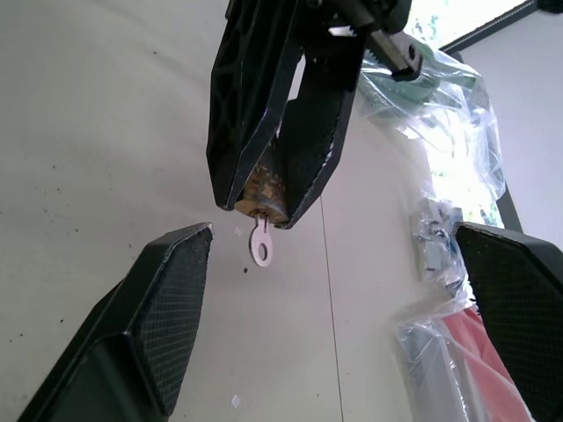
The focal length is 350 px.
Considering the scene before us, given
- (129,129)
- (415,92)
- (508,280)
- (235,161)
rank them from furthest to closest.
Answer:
(415,92)
(129,129)
(235,161)
(508,280)

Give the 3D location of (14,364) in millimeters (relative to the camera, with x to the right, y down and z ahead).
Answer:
(-89, 52, 117)

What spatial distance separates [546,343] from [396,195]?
1.300 feet

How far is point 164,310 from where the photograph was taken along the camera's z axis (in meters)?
0.067

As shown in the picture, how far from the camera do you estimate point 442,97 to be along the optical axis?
1.568 feet

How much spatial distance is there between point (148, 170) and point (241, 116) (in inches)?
4.16

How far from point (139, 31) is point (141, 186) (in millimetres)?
111

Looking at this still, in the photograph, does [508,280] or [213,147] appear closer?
[508,280]

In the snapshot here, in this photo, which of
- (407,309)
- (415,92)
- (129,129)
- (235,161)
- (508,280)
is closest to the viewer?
(508,280)

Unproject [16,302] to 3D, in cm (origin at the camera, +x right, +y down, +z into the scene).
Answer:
(-9.3, 3.3, 12.3)

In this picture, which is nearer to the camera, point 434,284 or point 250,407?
point 250,407

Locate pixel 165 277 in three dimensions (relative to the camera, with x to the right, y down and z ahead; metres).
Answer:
(-0.022, 0.013, 0.067)

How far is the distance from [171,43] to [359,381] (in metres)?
0.286

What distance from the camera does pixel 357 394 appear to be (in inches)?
10.42

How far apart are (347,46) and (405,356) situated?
0.277 m

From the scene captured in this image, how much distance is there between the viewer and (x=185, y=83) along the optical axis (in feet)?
0.763

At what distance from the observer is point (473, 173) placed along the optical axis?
0.505m

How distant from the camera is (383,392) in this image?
284mm

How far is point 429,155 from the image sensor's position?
0.519 m

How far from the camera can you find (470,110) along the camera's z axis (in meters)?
0.479

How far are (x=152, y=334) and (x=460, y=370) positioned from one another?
0.305 meters

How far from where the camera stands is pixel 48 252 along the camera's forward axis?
137 mm

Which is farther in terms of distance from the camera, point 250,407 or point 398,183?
point 398,183
